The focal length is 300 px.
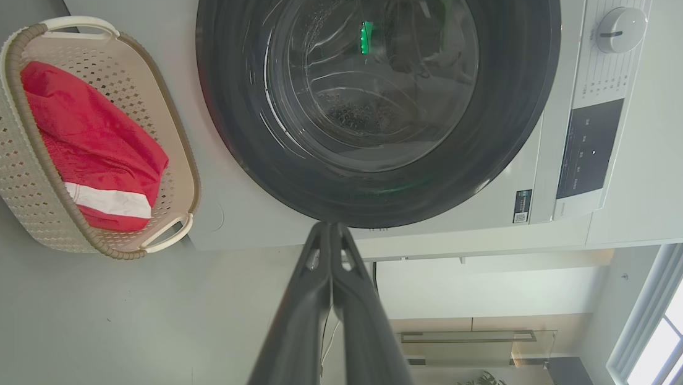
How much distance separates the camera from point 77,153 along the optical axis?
34.5 centimetres

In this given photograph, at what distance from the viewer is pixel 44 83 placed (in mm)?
316

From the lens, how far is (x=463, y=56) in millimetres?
433

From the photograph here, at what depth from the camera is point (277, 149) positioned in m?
0.49

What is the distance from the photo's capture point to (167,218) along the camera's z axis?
44.0 centimetres

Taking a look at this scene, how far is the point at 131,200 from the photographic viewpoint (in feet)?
1.28

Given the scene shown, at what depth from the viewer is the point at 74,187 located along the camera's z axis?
33.3 cm

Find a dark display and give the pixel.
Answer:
(586, 147)

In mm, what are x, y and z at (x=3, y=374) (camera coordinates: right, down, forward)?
(-450, 243, 347)

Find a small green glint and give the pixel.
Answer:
[367,37]

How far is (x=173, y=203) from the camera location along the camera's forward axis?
463 mm
